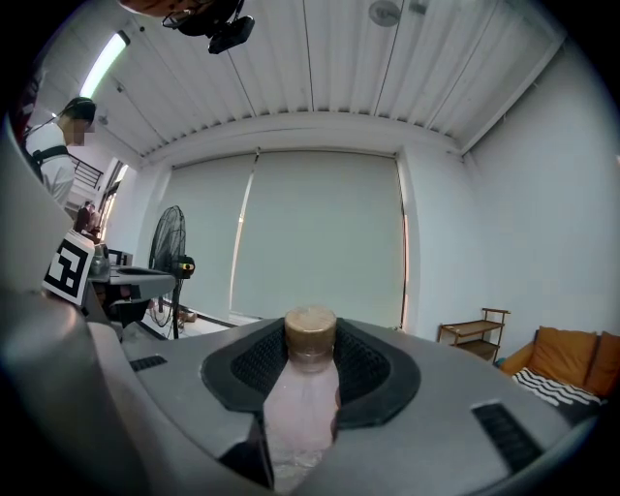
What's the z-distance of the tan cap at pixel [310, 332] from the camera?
about 0.09 metres
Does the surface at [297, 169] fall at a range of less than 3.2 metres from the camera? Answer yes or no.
yes
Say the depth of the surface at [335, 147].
about 1.61 metres
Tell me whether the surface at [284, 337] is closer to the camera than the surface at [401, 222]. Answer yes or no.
yes
